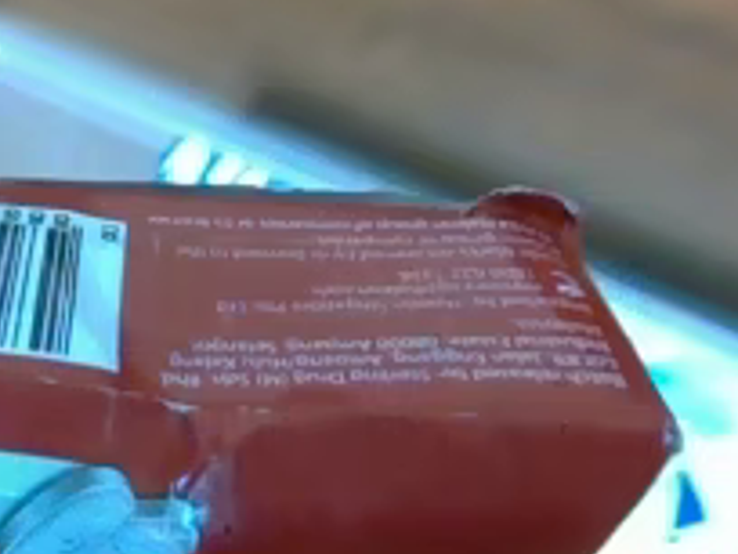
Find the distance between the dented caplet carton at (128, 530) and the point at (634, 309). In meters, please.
0.25 m.
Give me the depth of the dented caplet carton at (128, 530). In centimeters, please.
7 cm.
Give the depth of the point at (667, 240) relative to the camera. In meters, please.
0.31 m.
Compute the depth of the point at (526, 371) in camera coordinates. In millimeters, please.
78 mm.
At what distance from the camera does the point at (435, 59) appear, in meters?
0.33 m.
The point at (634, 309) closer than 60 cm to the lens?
Yes.
